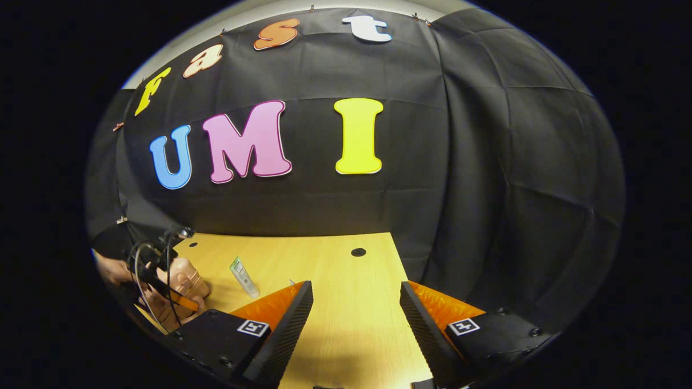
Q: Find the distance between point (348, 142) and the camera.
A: 632 mm
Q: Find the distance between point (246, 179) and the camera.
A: 633 mm
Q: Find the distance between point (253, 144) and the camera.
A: 587 mm
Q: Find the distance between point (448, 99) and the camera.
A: 597 mm
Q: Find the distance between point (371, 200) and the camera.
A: 718 mm
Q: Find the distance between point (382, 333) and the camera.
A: 288 mm
